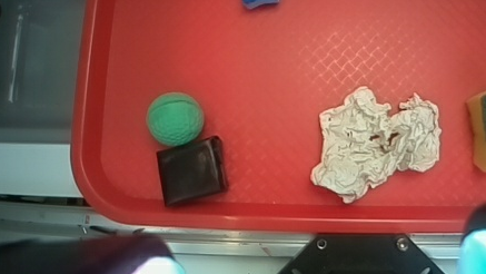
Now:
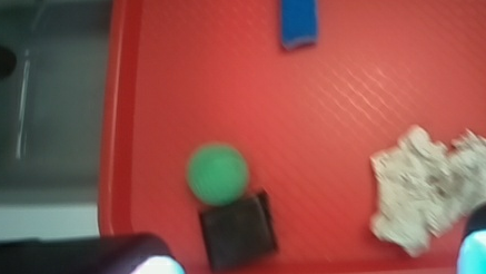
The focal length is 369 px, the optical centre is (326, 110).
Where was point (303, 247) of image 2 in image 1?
[252, 191]
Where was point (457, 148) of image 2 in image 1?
[402, 110]
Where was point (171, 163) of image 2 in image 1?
[139, 109]
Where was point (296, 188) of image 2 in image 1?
[249, 138]
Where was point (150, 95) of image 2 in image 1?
[123, 47]
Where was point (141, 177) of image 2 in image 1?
[113, 121]
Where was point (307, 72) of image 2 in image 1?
[267, 32]
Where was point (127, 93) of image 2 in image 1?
[102, 44]
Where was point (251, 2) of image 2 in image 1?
out of view
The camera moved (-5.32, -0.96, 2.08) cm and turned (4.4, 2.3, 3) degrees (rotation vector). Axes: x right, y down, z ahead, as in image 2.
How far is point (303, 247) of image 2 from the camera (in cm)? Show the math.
In image 1: (252, 191)
Lens distortion: small
Without the rotation = (252, 191) rotated by (-4.4, -2.3, -3) degrees = (240, 226)
Parallax in x = 240 − 303 = -63 px
Pixels from centre = 240 − 326 = -86 px
Depth = (focal length × move right − pixels from centre × move ahead) / parallax = (369 × (-5.32) − (-86) × 2.08) / (-63) = (-1963.08 − (-178.88)) / (-63) = -1784.2 / (-63) = 28.3 cm
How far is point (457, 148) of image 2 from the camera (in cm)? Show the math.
In image 1: (402, 110)
Lens distortion: small
Without the rotation = (402, 110) rotated by (-4.4, -2.3, -3) degrees = (387, 135)
Parallax in x = 387 − 457 = -70 px
Pixels from centre = 387 − 326 = 61 px
Depth = (focal length × move right − pixels from centre × move ahead) / parallax = (369 × (-5.32) − 61 × 2.08) / (-70) = (-1963.08 − 126.88) / (-70) = -2089.96 / (-70) = 29.9 cm
